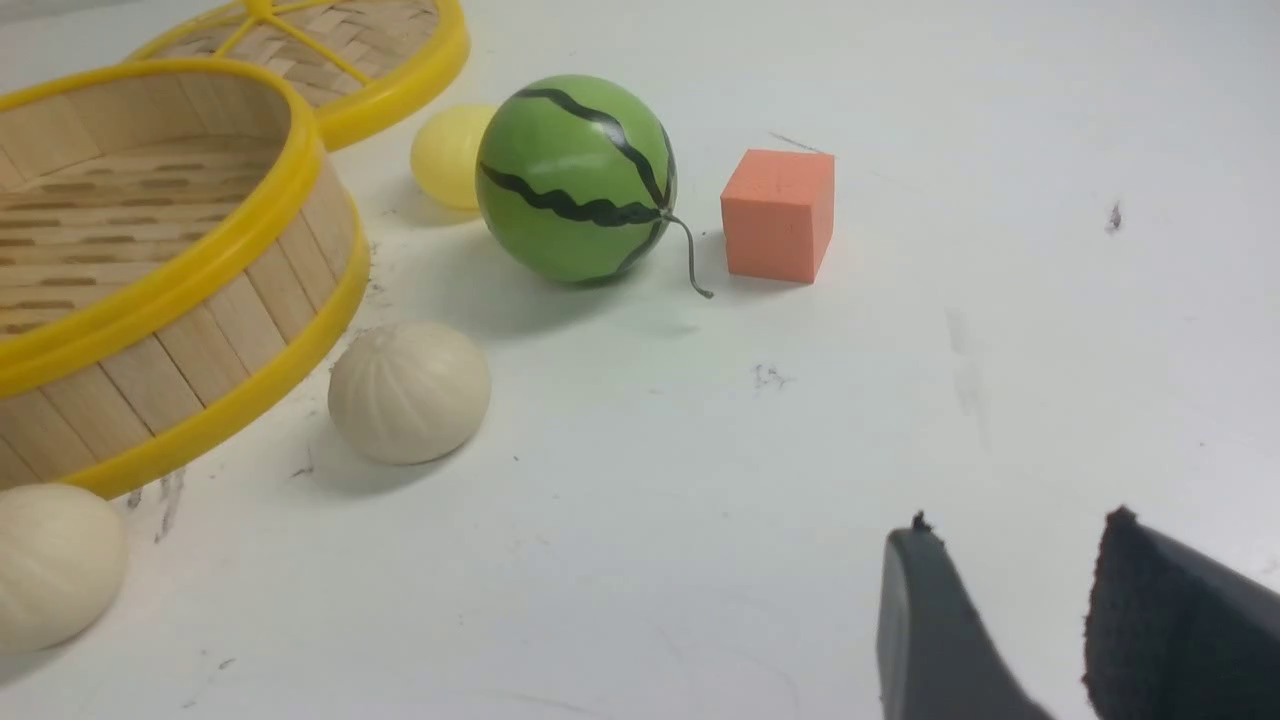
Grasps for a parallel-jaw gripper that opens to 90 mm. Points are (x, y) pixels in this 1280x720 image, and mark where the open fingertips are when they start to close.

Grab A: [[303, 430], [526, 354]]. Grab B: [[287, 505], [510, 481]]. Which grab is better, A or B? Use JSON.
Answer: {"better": "A", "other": "misses"}

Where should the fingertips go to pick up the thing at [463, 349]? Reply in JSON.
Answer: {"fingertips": [[308, 458], [530, 371]]}

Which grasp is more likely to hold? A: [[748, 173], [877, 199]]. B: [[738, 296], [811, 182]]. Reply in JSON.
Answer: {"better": "B", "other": "slips"}

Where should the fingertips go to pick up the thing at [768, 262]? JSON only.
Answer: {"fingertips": [[714, 225], [855, 246]]}

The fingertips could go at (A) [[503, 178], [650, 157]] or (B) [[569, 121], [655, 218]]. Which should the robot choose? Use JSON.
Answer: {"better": "B", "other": "too_narrow"}

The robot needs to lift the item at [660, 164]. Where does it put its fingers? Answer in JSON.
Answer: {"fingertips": [[465, 183], [687, 153]]}

